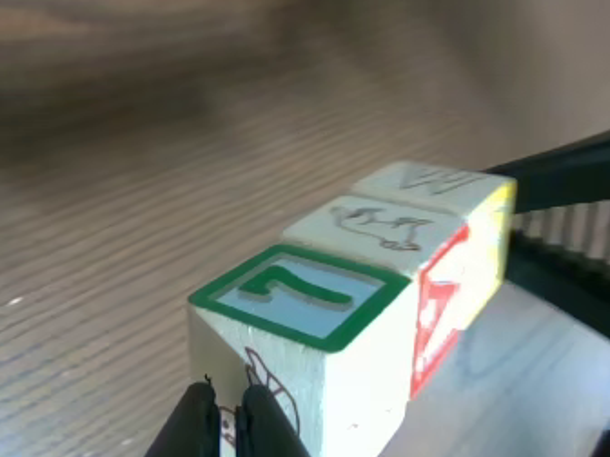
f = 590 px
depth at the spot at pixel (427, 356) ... 12 cm
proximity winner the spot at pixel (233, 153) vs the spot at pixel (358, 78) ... the spot at pixel (233, 153)
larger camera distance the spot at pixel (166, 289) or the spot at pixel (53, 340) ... the spot at pixel (166, 289)
